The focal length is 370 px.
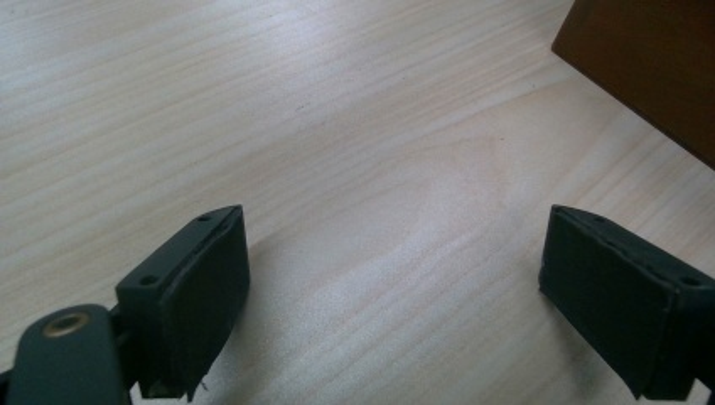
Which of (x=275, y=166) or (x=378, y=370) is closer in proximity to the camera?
(x=378, y=370)

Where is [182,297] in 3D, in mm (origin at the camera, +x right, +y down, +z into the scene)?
(-29, 16, 61)

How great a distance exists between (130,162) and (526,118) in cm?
14.9

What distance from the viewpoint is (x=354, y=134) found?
0.456 ft

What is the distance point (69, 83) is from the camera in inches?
5.63

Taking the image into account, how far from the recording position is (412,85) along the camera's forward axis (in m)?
0.151

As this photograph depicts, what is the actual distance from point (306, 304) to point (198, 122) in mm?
78

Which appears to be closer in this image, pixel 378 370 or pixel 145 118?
pixel 378 370

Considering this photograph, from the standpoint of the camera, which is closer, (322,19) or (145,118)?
(145,118)

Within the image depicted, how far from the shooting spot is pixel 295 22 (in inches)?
6.27

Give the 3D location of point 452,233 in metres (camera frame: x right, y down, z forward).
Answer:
(0.032, 0.010, 0.123)

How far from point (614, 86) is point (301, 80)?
0.426ft

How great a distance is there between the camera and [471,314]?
0.112 meters

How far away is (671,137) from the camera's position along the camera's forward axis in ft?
0.471

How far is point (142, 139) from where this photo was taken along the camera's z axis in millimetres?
131

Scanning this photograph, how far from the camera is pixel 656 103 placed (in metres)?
0.142

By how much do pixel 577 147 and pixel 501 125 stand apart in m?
0.030

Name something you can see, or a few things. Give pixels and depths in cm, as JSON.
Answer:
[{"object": "box", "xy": [648, 68], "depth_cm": 13.9}]
